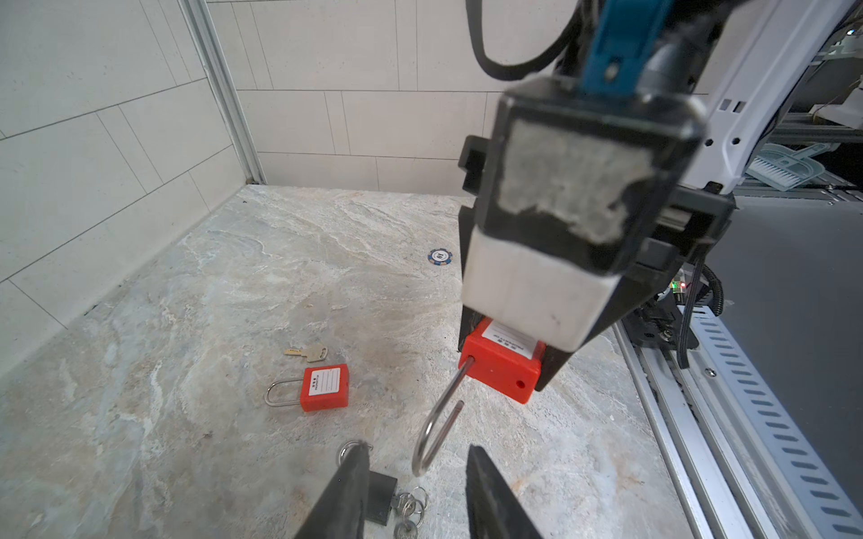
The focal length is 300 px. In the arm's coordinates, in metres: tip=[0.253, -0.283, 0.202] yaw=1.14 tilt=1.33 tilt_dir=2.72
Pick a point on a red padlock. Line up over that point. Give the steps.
Red padlock: pixel (504, 352)
Going straight down, the gripper lands: below the image
Error right in the image: about 0.044 m
Error up in the image: about 0.053 m
Image right, in the arm's axes = (cos(yaw), sin(yaw)) = (cos(1.14), sin(1.14)) = (0.418, 0.909)
Image up, in the arm's axes = (-sin(yaw), cos(yaw)) = (-0.909, 0.418)
Move = error right * image right + error up * image up = 0.044 * (0.418, 0.909) + 0.053 * (-0.909, 0.418) = (-0.030, 0.062) m
Target = tip + move = (0.253, -0.283) + (-0.030, 0.062) = (0.223, -0.221) m
Length of the move = sqrt((-0.030)^2 + 0.062^2) = 0.069 m
Lined up before moving (within 0.02 m)? 0.069 >= 0.02, so no
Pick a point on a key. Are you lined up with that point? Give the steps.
Key: pixel (316, 352)
Going straight down, the gripper lands: below the image
Error right in the image: about -0.128 m
Error up in the image: about 0.194 m
Image right, in the arm's axes = (cos(yaw), sin(yaw)) = (cos(1.14), sin(1.14)) = (0.418, 0.909)
Image up, in the arm's axes = (-sin(yaw), cos(yaw)) = (-0.909, 0.418)
Move = error right * image right + error up * image up = -0.128 * (0.418, 0.909) + 0.194 * (-0.909, 0.418) = (-0.230, -0.035) m
Target = tip + move = (0.253, -0.283) + (-0.230, -0.035) = (0.023, -0.318) m
Length of the move = sqrt((-0.230)^2 + (-0.035)^2) = 0.233 m
Lined up (within 0.02 m)? 0.233 >= 0.02, so no
